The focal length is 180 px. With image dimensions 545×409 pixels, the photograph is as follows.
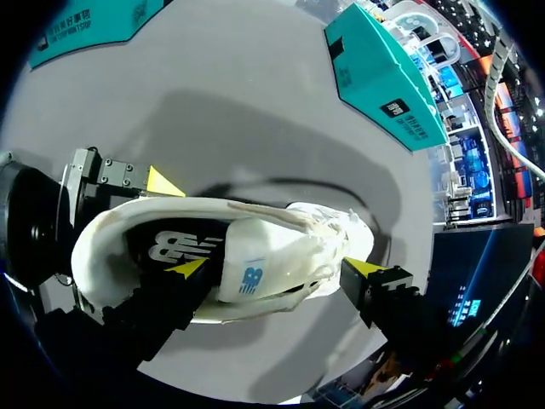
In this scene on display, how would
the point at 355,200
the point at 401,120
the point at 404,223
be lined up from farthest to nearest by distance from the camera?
the point at 404,223 → the point at 401,120 → the point at 355,200

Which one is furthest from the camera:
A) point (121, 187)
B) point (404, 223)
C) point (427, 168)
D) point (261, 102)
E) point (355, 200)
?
point (427, 168)

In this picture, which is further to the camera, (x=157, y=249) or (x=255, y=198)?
(x=255, y=198)

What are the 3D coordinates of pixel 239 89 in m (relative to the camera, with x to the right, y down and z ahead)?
(-0.046, -0.142, 0.205)

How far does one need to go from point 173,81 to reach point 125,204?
0.585ft

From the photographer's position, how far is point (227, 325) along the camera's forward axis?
166 mm

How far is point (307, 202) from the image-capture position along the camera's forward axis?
0.233 metres

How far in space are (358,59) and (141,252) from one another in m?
0.429

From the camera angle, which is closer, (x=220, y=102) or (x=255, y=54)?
(x=220, y=102)

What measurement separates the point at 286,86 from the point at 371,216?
26.9 centimetres

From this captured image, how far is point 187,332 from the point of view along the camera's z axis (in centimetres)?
14.3

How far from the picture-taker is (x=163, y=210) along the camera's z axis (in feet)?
0.281

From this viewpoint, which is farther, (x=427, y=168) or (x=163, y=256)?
(x=427, y=168)

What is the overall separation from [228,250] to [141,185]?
0.087 metres

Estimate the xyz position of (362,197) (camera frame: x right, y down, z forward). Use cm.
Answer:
(15.3, 0.0, 28.9)

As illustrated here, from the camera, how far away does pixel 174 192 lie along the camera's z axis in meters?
0.133

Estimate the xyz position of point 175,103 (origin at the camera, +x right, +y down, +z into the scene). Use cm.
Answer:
(-11.4, -10.8, 16.6)

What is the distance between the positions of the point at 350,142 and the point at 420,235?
17.20 inches

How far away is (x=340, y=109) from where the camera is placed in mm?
292

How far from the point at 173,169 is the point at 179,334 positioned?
185 mm

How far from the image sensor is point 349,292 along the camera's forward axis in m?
0.094

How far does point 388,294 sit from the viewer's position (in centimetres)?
6.1

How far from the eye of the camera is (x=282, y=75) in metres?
0.240
